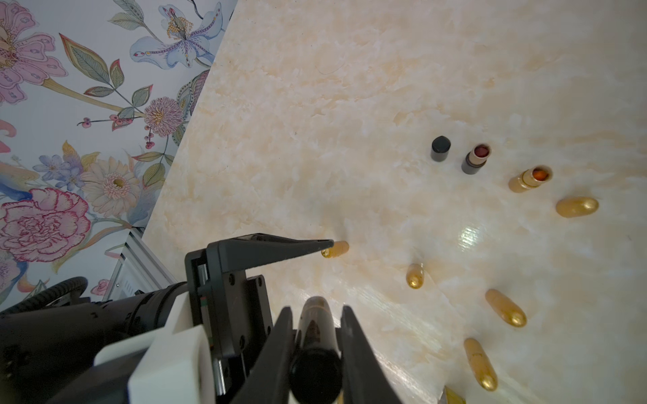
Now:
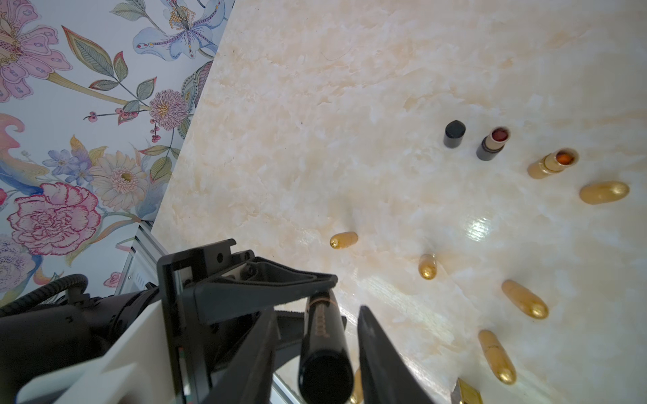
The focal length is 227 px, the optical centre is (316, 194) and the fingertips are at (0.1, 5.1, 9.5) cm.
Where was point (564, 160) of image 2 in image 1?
[540, 177]
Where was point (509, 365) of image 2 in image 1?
[490, 372]
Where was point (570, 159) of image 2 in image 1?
[545, 176]
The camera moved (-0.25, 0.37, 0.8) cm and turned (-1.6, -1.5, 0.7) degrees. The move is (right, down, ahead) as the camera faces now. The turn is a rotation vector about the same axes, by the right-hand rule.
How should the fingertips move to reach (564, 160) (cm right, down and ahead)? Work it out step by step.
Same point in image 1: (540, 177)
Lens distortion: small
With the camera's turn undone = (540, 177) rotated by (1.6, 1.5, -0.7) degrees = (552, 167)
Disparity in x = 552 - 564 = -12 px
Pixels from centre = 552 - 316 = 236 px
Depth = (focal length × move right - pixels from centre × move ahead) / disparity = (227 × (-0.25) - 236 × 0.8) / (-12) = (-56.75 - 188.8) / (-12) = -245.55 / (-12) = 20.5 cm
Right of the camera ≈ 22.6 cm
Down from the camera ≈ -2.8 cm
From the fingertips = (right, down, depth) - fingertips = (22.6, -2.8, 20.5) - (0.1, 5.1, 9.5) = (22.5, -7.9, 11.0) cm
Would the fingertips close on that exact spot? no
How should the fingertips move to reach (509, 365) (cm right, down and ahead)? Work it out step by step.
Same point in image 1: (490, 372)
Lens distortion: small, but non-square pixels can throw off triangulation
Depth ≈ 20.1 cm
Right of the camera ≈ 17.2 cm
Down from the camera ≈ 14.3 cm
From the fingertips = (right, down, depth) - fingertips = (17.2, 14.3, 20.1) - (0.1, 5.1, 9.5) = (17.1, 9.2, 10.6) cm
Would the fingertips close on that exact spot? no
